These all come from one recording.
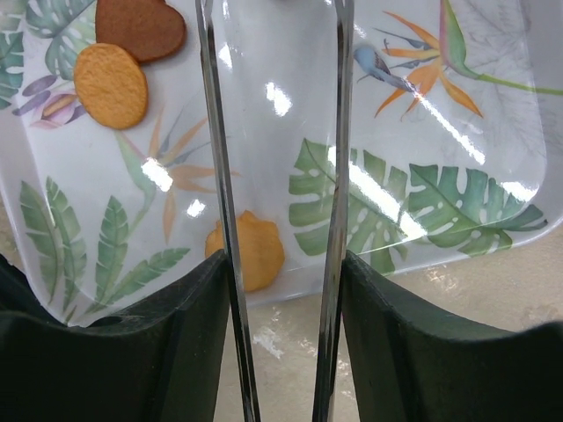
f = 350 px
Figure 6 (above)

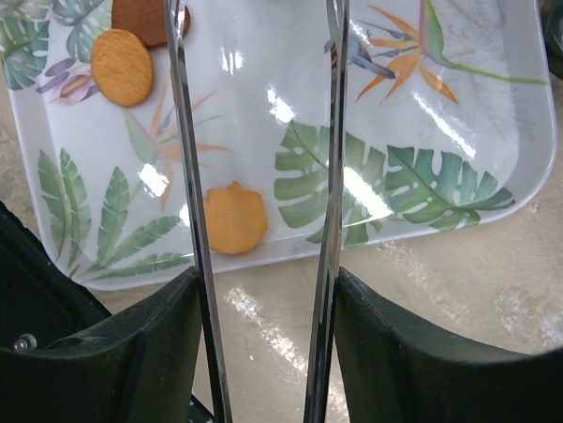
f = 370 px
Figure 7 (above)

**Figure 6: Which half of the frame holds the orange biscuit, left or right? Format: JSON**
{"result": "left"}

